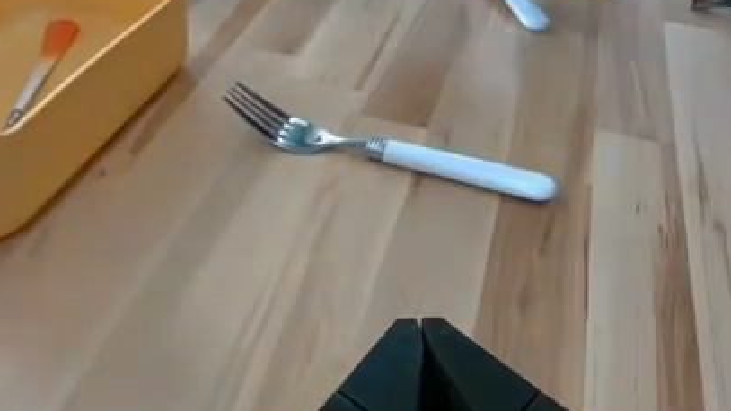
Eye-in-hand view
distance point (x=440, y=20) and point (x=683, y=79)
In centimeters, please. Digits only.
15.9
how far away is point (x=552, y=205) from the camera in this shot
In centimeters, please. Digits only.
28.0
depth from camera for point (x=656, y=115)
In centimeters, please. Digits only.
33.5
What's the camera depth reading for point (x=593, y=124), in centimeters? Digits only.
32.7
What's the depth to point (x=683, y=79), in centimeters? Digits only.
36.3
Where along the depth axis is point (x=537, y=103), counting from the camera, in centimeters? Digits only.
33.9
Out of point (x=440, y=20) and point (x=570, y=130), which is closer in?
point (x=570, y=130)
